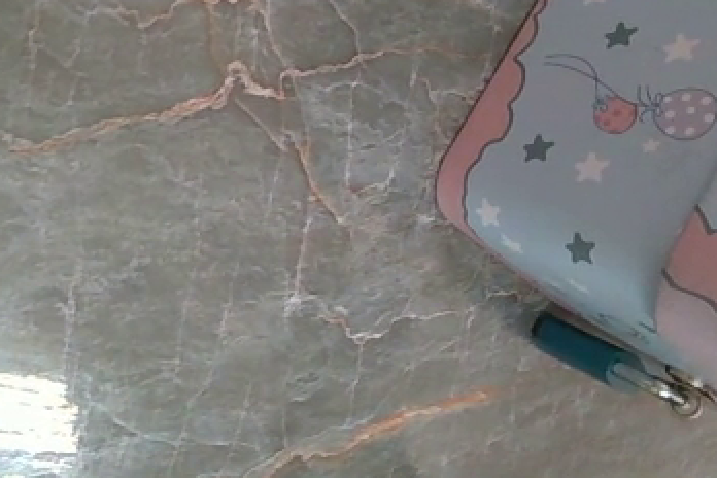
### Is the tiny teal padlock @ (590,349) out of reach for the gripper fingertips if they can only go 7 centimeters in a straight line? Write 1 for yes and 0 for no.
1

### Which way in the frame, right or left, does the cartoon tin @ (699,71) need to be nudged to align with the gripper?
left

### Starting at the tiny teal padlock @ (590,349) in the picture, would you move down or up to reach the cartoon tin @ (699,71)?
up

